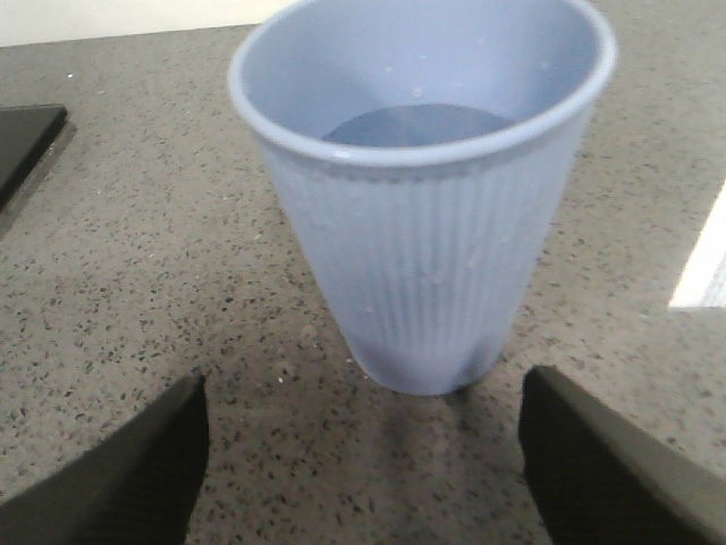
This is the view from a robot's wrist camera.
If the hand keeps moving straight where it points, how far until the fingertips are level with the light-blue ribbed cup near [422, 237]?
About 1.0 centimetres
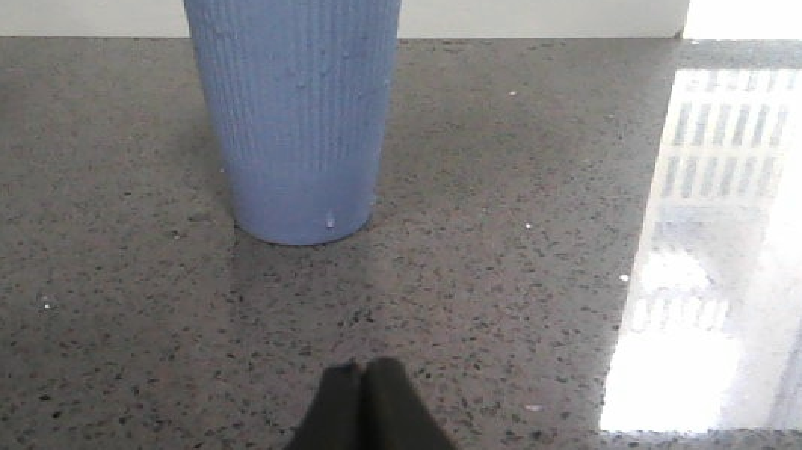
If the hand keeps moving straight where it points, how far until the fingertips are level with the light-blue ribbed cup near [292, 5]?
About 13.7 centimetres
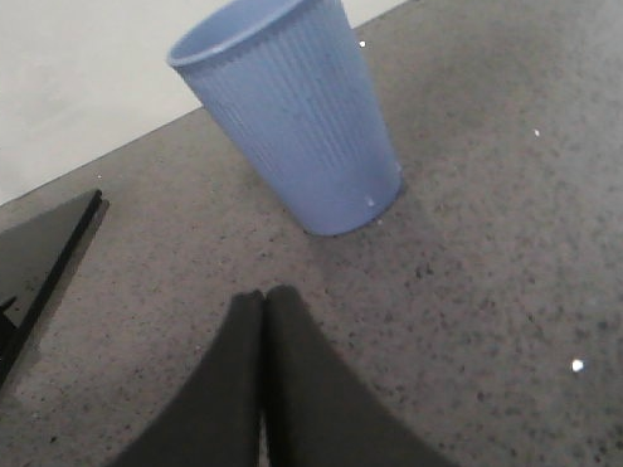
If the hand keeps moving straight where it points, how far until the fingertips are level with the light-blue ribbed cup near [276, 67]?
About 14.0 centimetres
